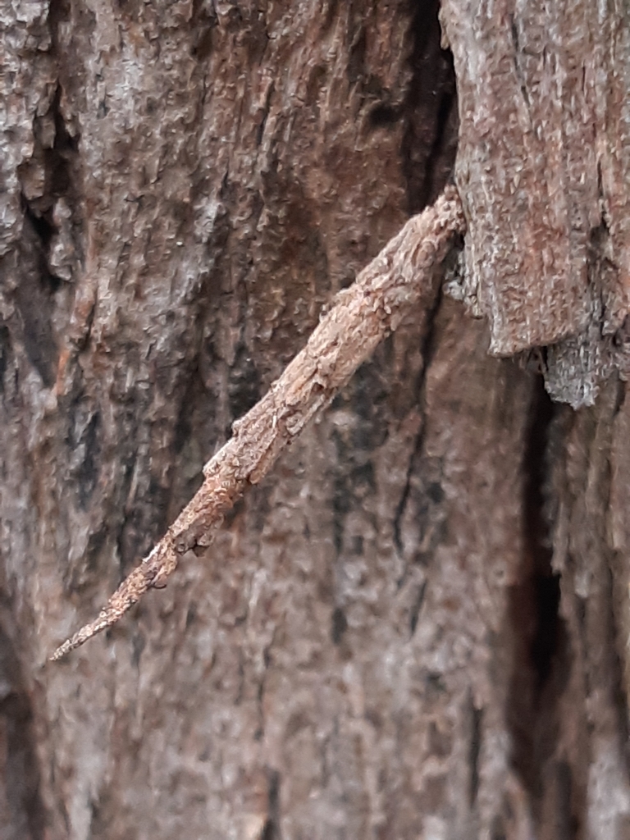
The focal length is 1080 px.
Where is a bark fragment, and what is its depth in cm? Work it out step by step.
Location: (300, 392)
Edge pixels: (58, 658), (458, 198)
Apparent span = sqrt((458 - 58)^2 + (658 - 198)^2) = 610 px
True span ≈ 4.0 cm
Depth = focal length * true span / apparent span = 1080 * 4.0 / 610 = 7.1 cm
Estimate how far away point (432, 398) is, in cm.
9.0
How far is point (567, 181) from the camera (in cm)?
7.0
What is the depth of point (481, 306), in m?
0.072
